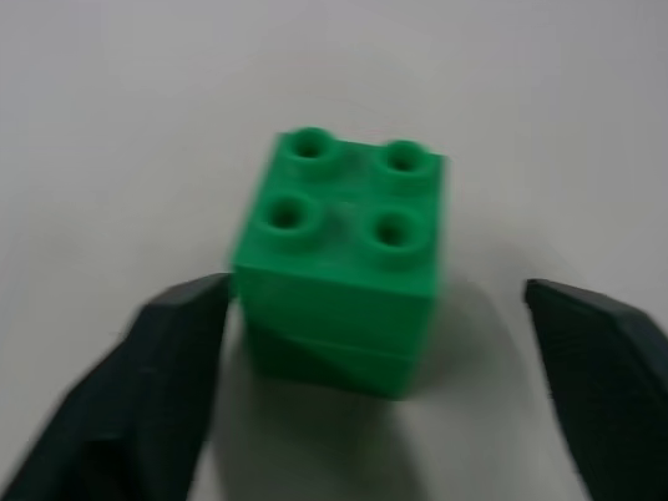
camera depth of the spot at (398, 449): 3.5 inches
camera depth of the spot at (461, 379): 3.8 inches
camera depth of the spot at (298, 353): 3.6 inches
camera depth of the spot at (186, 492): 2.8 inches
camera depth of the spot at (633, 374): 2.5 inches
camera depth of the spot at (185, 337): 3.0 inches
